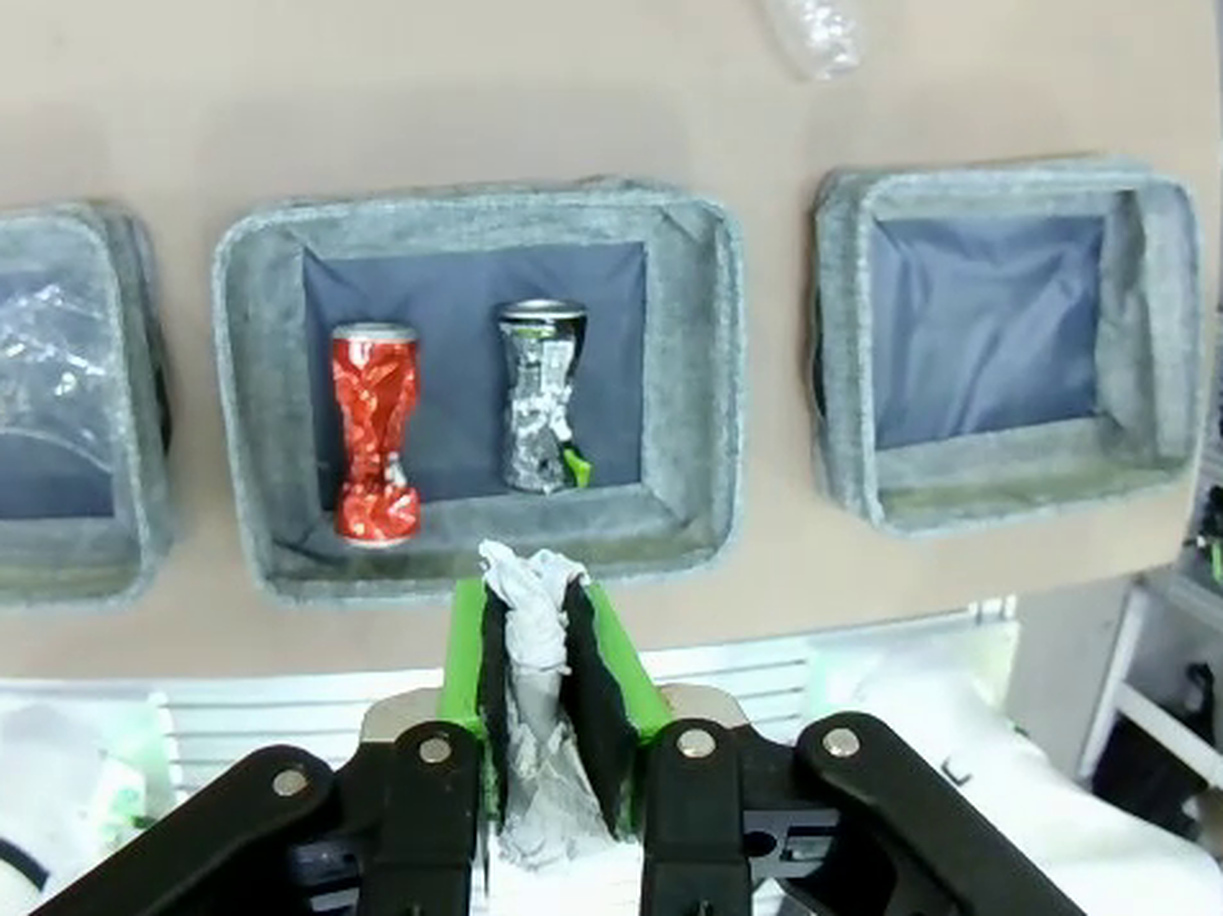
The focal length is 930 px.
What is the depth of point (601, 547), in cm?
57.7
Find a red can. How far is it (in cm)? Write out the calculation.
Pixel: (378, 357)
Edges: (373, 324), (377, 547)
Apparent size = sqrt((377 - 373)^2 + (547 - 324)^2) = 223 px
Actual size ≈ 12.9 cm
Distance = focal length * actual size / apparent size = 930 * 12.9 / 223 = 53.8 cm
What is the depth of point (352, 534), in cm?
53.0
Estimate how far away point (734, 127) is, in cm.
55.2
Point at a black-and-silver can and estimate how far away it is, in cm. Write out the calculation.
Pixel: (542, 332)
Edges: (541, 298), (547, 491)
Apparent size = sqrt((547 - 541)^2 + (491 - 298)^2) = 193 px
Actual size ≈ 11.3 cm
Distance = focal length * actual size / apparent size = 930 * 11.3 / 193 = 54.5 cm
